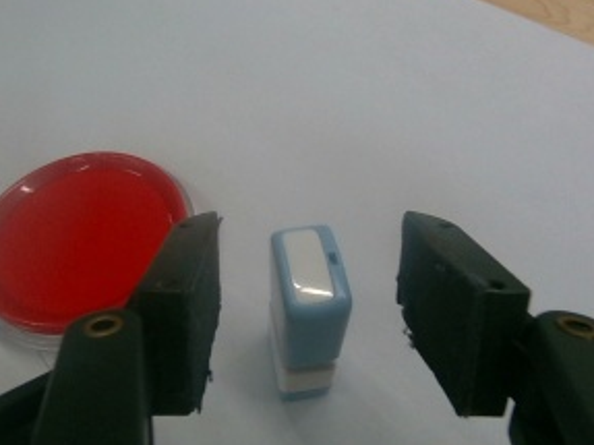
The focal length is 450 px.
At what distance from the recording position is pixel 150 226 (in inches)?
6.30

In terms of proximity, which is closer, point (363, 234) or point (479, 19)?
point (363, 234)

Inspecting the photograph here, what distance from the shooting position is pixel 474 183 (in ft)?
0.635

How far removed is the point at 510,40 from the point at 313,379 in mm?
226

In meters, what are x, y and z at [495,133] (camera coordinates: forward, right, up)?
(0.211, 0.091, 0.041)

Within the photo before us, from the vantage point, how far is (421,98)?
0.225 metres

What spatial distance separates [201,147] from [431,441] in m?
0.145

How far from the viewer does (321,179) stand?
192 millimetres

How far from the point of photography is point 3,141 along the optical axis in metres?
0.201

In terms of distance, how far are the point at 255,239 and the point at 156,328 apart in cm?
10.5

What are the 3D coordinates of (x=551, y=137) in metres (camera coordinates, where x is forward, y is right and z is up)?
(0.211, 0.115, 0.039)

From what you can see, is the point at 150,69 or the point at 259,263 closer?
the point at 259,263

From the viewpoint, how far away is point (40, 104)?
0.709 ft

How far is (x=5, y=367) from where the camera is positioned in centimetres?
14.2

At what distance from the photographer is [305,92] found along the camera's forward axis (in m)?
0.225

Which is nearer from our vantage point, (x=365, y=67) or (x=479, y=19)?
(x=365, y=67)

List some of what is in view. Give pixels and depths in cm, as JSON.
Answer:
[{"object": "small blue stamp", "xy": [311, 307], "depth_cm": 9.4}, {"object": "round red dish", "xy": [75, 241], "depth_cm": 15.6}]

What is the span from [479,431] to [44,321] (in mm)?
137
